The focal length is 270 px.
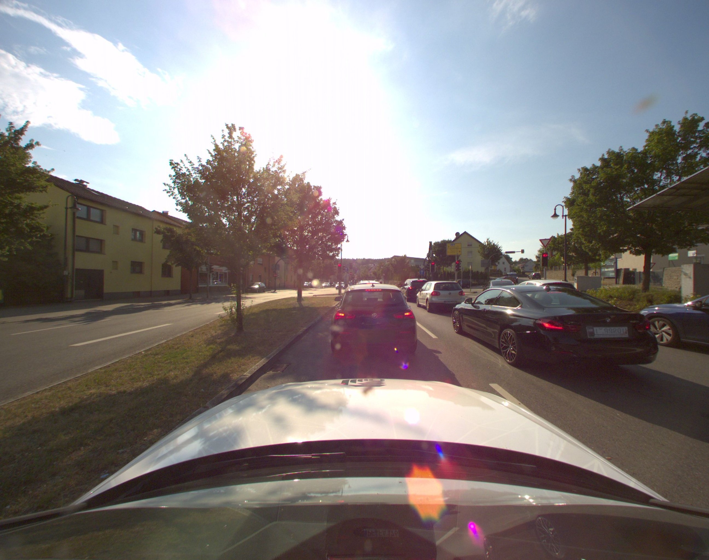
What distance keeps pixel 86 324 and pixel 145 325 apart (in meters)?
2.89

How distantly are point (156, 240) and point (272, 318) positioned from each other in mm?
22283

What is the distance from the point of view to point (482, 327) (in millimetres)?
7619

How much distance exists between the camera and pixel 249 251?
25.4 ft

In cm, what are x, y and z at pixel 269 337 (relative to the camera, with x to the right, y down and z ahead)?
(-222, 144, 656)

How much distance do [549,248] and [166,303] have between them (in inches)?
1310

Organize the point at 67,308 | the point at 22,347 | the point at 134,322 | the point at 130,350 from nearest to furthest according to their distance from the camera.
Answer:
the point at 130,350 → the point at 22,347 → the point at 134,322 → the point at 67,308

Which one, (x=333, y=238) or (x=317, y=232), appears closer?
(x=317, y=232)

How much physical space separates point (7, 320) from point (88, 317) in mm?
2614

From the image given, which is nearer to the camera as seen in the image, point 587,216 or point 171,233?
point 587,216

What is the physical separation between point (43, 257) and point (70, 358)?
17749 mm

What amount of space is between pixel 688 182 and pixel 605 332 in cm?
955

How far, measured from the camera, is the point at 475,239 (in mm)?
67906

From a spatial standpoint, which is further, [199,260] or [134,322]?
[199,260]

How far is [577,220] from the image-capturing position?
13968 millimetres

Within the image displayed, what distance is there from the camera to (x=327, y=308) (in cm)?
1347

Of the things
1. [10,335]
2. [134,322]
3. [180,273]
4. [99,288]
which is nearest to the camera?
[10,335]

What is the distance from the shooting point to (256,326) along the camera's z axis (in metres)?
8.21

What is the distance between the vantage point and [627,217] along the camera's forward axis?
12565 mm

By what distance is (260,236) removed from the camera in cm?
774

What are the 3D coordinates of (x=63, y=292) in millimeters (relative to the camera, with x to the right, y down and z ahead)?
(-19388, 935, 17367)

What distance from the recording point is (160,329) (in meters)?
8.67

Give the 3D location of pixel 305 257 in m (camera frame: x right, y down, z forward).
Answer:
(-3.19, -1.22, 15.72)
